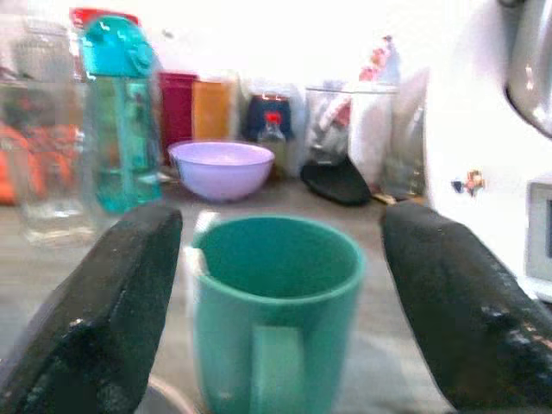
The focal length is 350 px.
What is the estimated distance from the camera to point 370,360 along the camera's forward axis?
219mm

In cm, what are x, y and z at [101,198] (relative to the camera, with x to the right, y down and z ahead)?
(-19.1, -0.5, 38.2)

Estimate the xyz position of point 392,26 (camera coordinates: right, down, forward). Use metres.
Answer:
(0.181, -0.278, 0.550)

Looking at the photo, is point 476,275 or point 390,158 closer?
point 476,275

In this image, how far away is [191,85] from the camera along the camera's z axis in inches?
21.81

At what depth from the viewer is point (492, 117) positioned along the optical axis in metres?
0.323

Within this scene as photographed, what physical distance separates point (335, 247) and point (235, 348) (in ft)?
0.252

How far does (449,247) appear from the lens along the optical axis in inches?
2.75

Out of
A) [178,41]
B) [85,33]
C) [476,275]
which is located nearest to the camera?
[476,275]

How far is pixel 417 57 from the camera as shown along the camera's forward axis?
1.784 feet

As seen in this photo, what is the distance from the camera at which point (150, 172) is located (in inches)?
16.84

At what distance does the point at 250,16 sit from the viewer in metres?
0.612

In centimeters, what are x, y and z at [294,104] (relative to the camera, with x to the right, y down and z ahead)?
(2.8, -15.8, 56.4)

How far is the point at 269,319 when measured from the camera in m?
0.134

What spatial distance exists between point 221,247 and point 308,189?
14.14 inches

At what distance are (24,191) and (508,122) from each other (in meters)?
0.446

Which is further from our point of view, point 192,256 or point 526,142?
point 526,142

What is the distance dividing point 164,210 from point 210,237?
0.100 metres

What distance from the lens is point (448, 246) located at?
7.0cm

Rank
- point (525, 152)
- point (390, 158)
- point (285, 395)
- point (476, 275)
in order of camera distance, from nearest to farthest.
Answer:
point (476, 275) < point (285, 395) < point (525, 152) < point (390, 158)

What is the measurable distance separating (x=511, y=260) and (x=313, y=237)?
0.178m

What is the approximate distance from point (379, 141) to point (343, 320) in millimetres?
407

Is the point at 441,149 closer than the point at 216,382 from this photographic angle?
No
